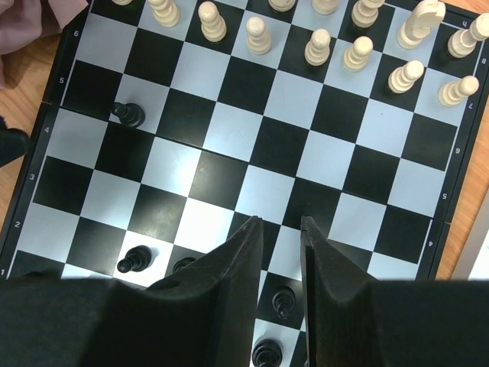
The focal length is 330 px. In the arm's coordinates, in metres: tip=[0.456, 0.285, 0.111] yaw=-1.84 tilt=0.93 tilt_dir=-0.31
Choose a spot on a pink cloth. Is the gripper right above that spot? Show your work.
Pink cloth: pixel (12, 22)
Spot straight below the gripper: (279, 217)
Gap right in the picture: about -0.160 m
Gap up in the picture: about 0.115 m
Picture right, in the arm's axes = (cos(yaw), sin(yaw)) = (cos(-1.84), sin(-1.84)) = (-0.266, -0.964)
Picture up, in the arm's axes = (-sin(yaw), cos(yaw)) = (0.964, -0.266)
Move = gap right * picture right + gap up * picture up = -0.160 * (-0.266, -0.964) + 0.115 * (0.964, -0.266) = (0.153, 0.124) m
New position = tip + move = (0.456, 0.285) + (0.153, 0.124) = (0.609, 0.409) m
Length of the move = sqrt(0.153^2 + 0.124^2) = 0.197 m
Lined up (within 0.02 m)? 0.197 >= 0.02, so no
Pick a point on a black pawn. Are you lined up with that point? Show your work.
Black pawn: pixel (136, 261)
Spot straight below the gripper: (279, 217)
Gap right in the picture: about -0.089 m
Gap up in the picture: about -0.028 m
Picture right, in the arm's axes = (cos(yaw), sin(yaw)) = (cos(-1.84), sin(-1.84)) = (-0.266, -0.964)
Picture up, in the arm's axes = (-sin(yaw), cos(yaw)) = (0.964, -0.266)
Move = gap right * picture right + gap up * picture up = -0.089 * (-0.266, -0.964) + (-0.028) * (0.964, -0.266) = (-0.003, 0.093) m
New position = tip + move = (0.456, 0.285) + (-0.003, 0.093) = (0.453, 0.378) m
Length of the move = sqrt((-0.003)^2 + 0.093^2) = 0.093 m
Lined up (within 0.02 m)? 0.093 >= 0.02, so no
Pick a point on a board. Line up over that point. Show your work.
Board: pixel (280, 139)
Spot straight below the gripper: (279, 217)
Gap right in the picture: about -0.001 m
Gap up in the picture: about 0.051 m
Picture right, in the arm's axes = (cos(yaw), sin(yaw)) = (cos(-1.84), sin(-1.84)) = (-0.266, -0.964)
Picture up, in the arm's axes = (-sin(yaw), cos(yaw)) = (0.964, -0.266)
Move = gap right * picture right + gap up * picture up = -0.001 * (-0.266, -0.964) + 0.051 * (0.964, -0.266) = (0.049, -0.013) m
New position = tip + move = (0.456, 0.285) + (0.049, -0.013) = (0.505, 0.272) m
Length of the move = sqrt(0.049^2 + (-0.013)^2) = 0.051 m
Already lined up (within 0.02 m)? 0.051 >= 0.02, so no
